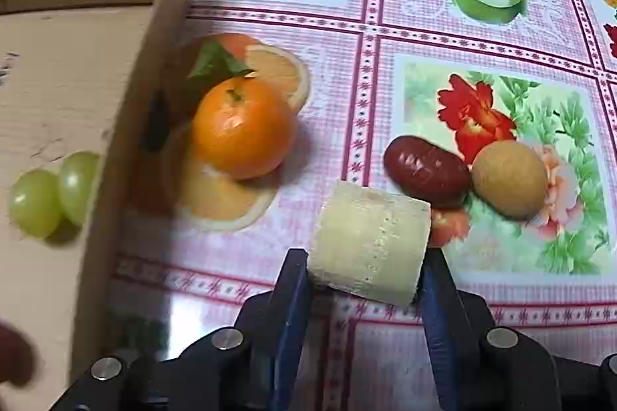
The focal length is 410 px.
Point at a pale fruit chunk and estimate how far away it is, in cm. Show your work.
Location: (370, 239)
Opposite edges: (316, 230), (423, 256)
Size in the image = sqrt((423 - 316)**2 + (256 - 230)**2) = 110 px
Actual size ~ 3.0 cm
Depth = focal length * actual size / size in the image = 410 * 3.0 / 110 = 11.2 cm
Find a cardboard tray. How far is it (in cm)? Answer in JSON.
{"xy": [17, 64], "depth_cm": 14.7}
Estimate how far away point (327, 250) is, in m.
0.112
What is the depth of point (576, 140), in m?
0.166
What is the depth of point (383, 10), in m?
0.190
